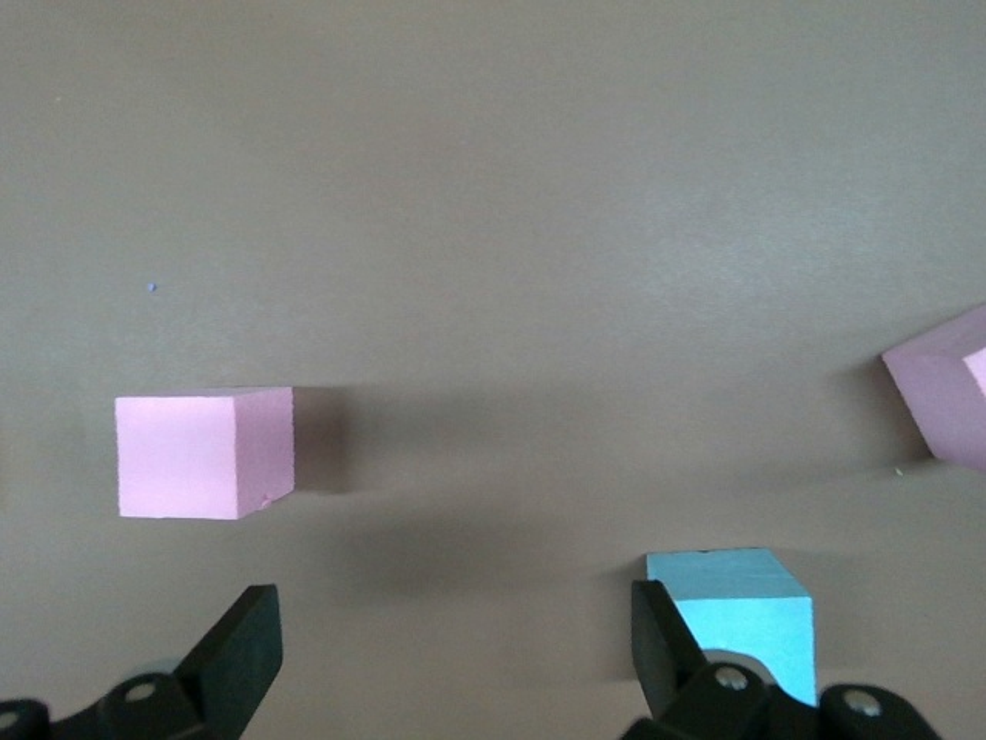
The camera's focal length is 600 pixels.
required lateral move for the light blue block:
Right
Cam-frame end effector up/down to face the light blue block:
Down
forward gap from the jaw tips along the approach axis to the light blue block:
3 in
